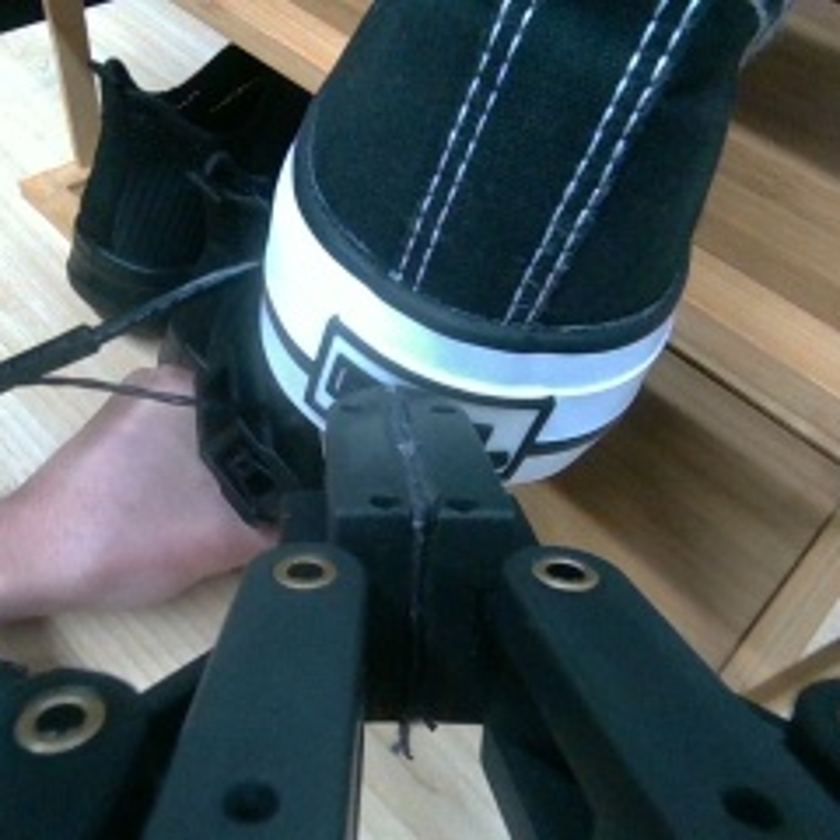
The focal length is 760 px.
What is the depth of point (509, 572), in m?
0.07
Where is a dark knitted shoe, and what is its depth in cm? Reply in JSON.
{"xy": [498, 176], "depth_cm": 13.1}
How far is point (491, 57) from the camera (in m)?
0.12
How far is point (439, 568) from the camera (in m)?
0.08
